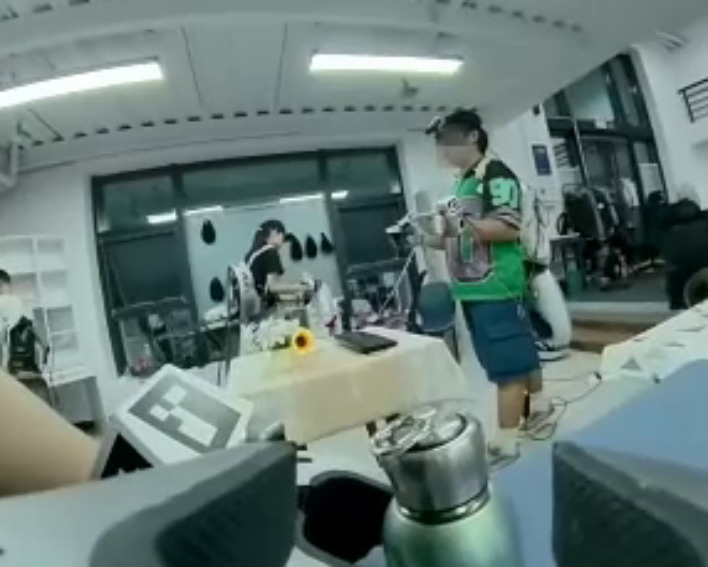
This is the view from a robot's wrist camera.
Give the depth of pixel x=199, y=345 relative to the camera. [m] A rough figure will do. About 3.86 m from the camera.
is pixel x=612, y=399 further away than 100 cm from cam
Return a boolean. true
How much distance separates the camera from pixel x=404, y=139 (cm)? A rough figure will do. 416 cm.
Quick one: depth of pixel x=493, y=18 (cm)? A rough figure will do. Looks like 227 cm.
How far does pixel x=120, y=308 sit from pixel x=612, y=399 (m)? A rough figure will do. Roughly 4.38 m in a straight line.
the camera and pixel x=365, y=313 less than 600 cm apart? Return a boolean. true
